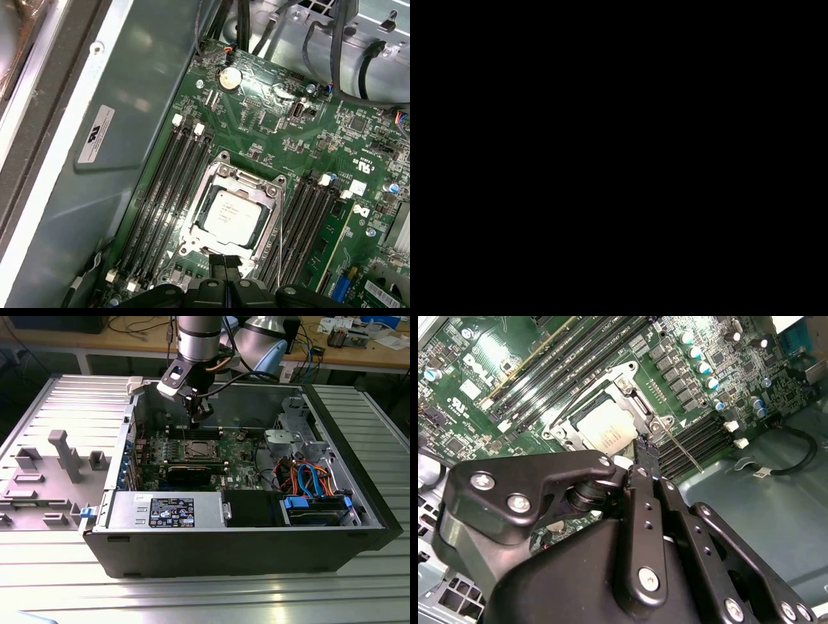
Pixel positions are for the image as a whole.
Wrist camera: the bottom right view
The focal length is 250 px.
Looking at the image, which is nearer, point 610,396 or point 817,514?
point 817,514

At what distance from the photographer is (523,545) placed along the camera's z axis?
7.0 centimetres

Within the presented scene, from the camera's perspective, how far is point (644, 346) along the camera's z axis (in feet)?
0.63

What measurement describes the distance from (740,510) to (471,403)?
0.775ft

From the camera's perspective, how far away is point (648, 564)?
68mm

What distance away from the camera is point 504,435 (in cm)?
22.7

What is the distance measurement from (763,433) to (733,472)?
4.7 centimetres

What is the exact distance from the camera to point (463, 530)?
66 mm

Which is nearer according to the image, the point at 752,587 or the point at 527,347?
the point at 752,587

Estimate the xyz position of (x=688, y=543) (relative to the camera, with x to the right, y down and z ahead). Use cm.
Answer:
(2.3, 2.6, 8.7)

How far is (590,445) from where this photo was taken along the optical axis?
227 mm

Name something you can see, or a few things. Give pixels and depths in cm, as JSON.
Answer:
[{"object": "thin locking lever", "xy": [686, 450], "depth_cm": 23.7}]

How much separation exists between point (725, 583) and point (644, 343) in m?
0.17

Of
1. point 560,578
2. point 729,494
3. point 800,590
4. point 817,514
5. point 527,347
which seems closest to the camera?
point 560,578

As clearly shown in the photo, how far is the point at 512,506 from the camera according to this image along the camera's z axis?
6.8 cm

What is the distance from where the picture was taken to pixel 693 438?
9.05 inches

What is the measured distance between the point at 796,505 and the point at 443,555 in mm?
194

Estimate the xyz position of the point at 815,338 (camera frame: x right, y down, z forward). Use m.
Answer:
(0.135, -0.091, 0.176)
